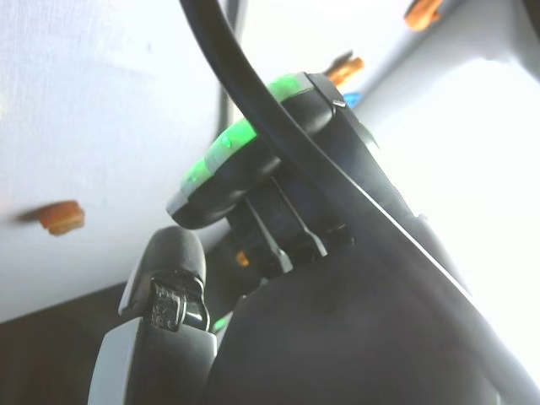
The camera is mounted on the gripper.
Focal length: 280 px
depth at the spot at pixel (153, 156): 372 millimeters
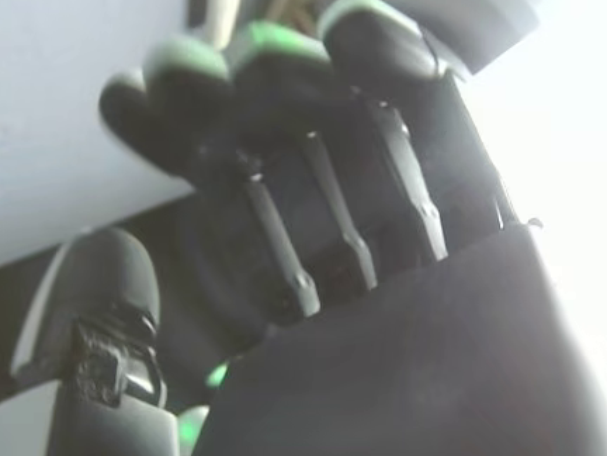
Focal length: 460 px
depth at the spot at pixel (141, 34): 318 millimeters
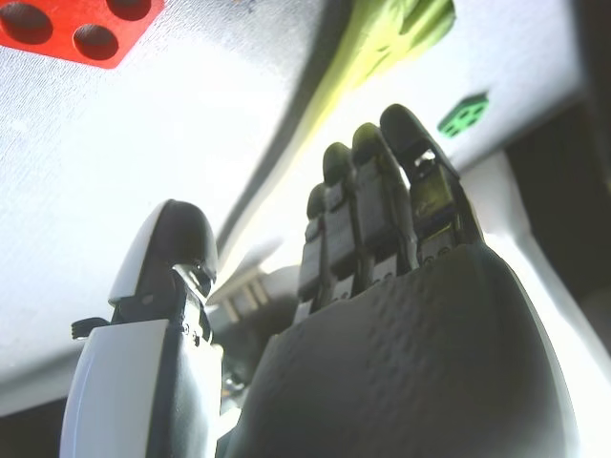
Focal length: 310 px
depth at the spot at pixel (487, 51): 248 millimeters
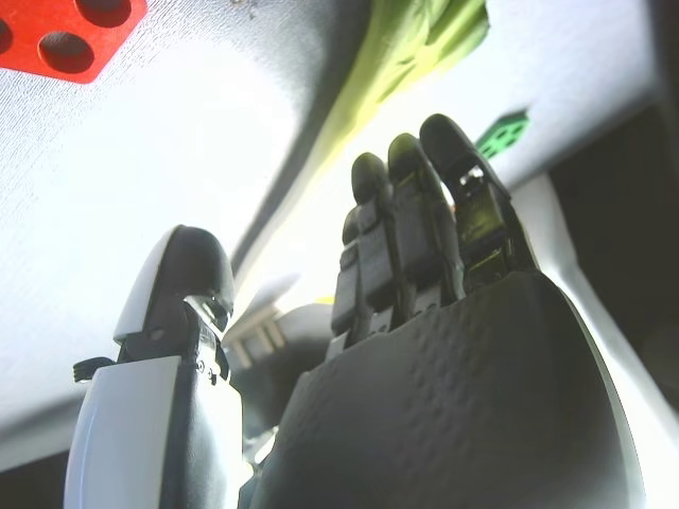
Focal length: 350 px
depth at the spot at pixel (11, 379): 286 millimeters
